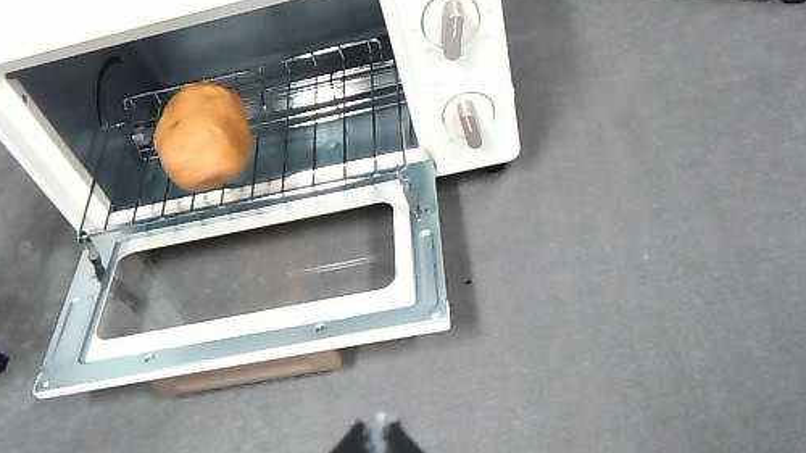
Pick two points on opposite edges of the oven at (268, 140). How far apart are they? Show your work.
Physical size ≈ 35.7 cm
Opposite edges: (34, 181), (512, 98)
Size in the image = √((512 − 34)² + (181 − 98)²) = 485 px
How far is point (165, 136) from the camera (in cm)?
50.2
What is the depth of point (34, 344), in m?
0.587
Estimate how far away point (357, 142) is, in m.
0.581
